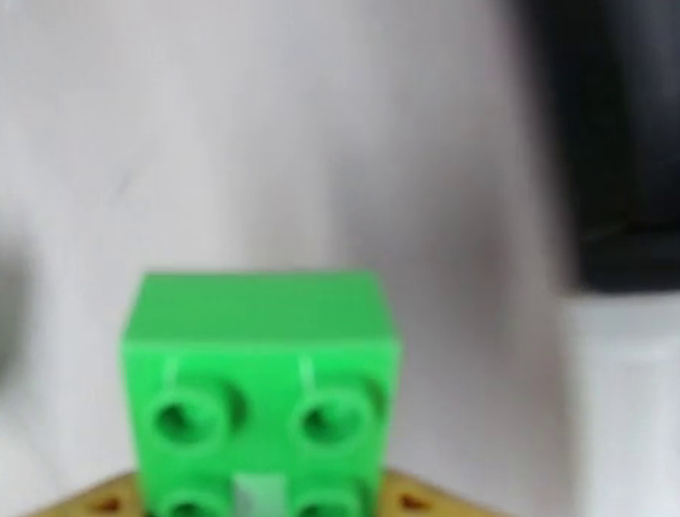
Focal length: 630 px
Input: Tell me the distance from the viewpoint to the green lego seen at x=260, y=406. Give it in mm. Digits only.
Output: 69
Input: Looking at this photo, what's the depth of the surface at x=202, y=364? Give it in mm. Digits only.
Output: 67
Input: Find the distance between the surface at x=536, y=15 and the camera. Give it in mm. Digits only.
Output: 122
